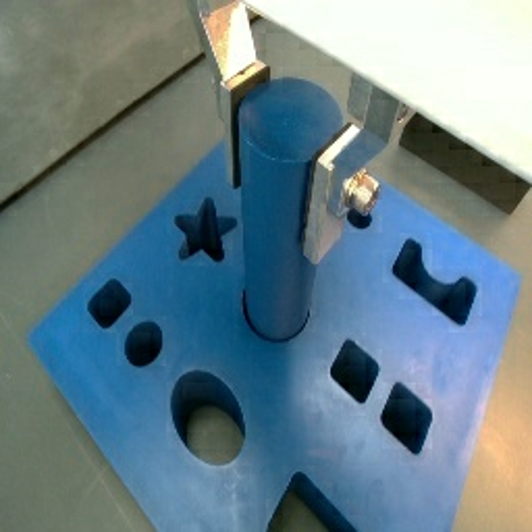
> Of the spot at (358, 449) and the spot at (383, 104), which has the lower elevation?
The spot at (358, 449).
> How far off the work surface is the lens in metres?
0.223m.
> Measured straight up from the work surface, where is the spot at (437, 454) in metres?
0.049m.
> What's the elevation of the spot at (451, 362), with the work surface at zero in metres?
0.050m.
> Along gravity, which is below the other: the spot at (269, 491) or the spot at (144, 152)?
The spot at (144, 152).
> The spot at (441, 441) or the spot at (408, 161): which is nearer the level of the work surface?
The spot at (408, 161).
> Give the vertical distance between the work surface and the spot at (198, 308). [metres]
0.049m.
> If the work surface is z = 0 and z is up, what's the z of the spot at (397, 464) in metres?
0.049m.
